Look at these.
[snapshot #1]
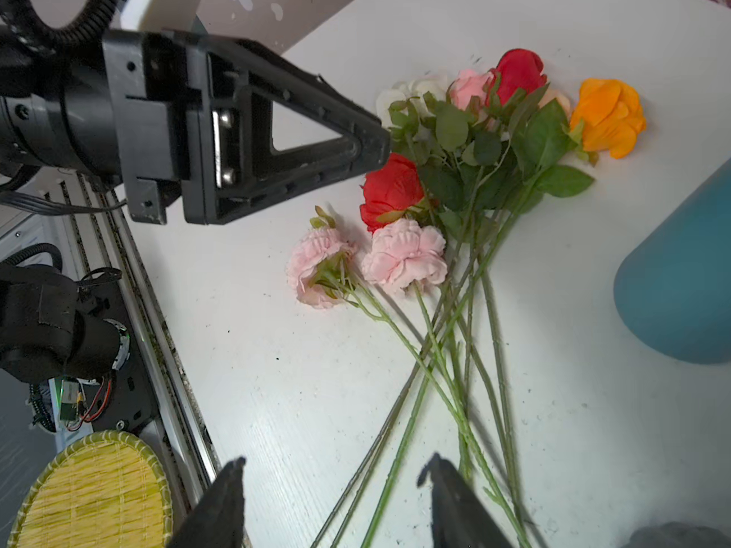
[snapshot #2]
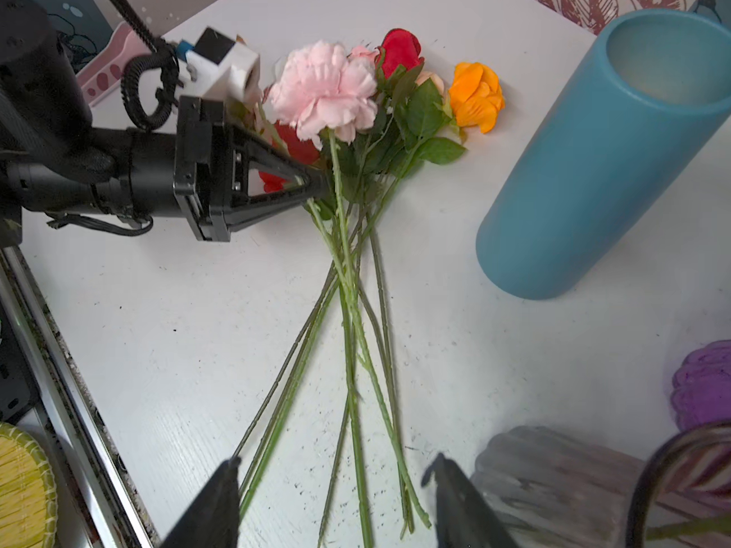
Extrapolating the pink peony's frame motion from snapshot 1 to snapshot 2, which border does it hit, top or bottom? top
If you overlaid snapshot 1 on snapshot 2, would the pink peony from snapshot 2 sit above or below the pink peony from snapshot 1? above
